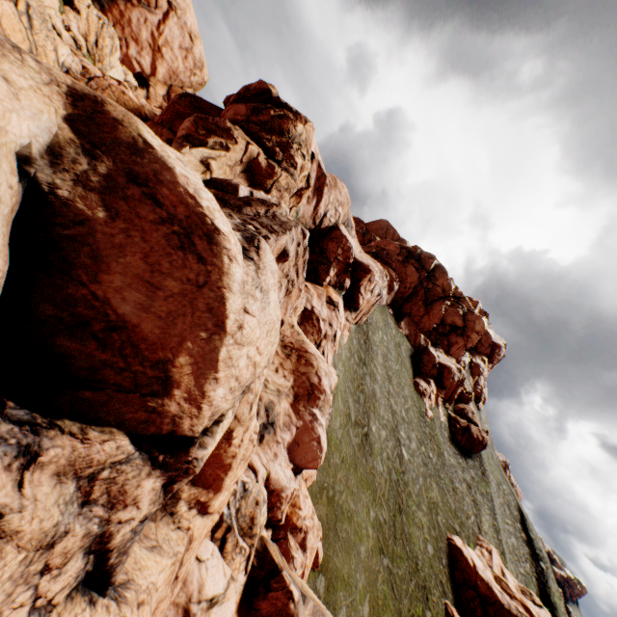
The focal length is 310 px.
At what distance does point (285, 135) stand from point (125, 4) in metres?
59.2

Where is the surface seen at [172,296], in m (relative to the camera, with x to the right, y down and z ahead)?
(-1.70, -0.15, 3.84)

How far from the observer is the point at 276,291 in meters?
5.70

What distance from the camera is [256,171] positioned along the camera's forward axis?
592 inches

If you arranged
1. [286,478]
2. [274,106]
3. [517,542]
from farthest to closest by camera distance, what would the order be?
[517,542] → [274,106] → [286,478]

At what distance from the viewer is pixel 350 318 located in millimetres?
29359

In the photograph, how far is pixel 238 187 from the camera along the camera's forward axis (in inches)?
437

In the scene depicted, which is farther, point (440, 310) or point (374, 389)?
point (440, 310)

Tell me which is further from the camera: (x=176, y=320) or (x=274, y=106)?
(x=274, y=106)

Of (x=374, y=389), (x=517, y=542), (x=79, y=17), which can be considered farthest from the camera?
(x=517, y=542)

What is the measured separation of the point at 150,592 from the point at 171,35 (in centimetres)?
7592

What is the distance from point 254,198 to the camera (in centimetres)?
1181

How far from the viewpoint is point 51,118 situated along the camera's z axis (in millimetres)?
3373

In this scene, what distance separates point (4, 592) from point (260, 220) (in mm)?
9475

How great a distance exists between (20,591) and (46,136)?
4.42 metres

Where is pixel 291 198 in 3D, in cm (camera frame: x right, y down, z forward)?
(-109, -713, 1992)

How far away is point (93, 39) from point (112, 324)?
58692mm

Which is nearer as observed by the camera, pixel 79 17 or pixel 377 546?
pixel 377 546

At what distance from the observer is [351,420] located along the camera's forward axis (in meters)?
26.5

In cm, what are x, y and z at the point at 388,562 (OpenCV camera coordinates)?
(644, 2033, 2469)

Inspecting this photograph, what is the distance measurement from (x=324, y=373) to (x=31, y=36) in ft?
98.9

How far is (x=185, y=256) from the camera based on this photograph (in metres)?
3.96

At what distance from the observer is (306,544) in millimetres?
16219
